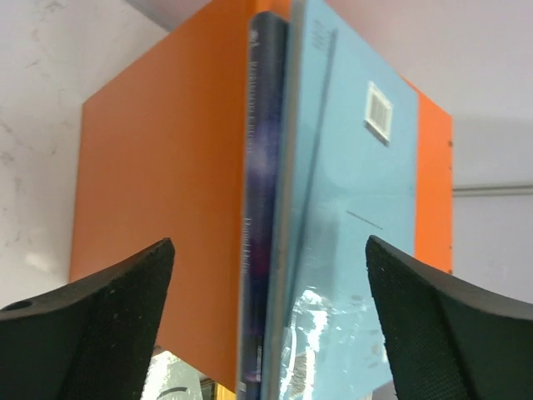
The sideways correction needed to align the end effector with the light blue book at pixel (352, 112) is 5.0 cm right.
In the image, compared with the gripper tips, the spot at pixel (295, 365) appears lower.
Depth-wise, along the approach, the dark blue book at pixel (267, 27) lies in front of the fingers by 9.7 cm.
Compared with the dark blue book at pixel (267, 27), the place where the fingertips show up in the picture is lower.
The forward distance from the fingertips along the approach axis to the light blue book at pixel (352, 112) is 8.3 cm.
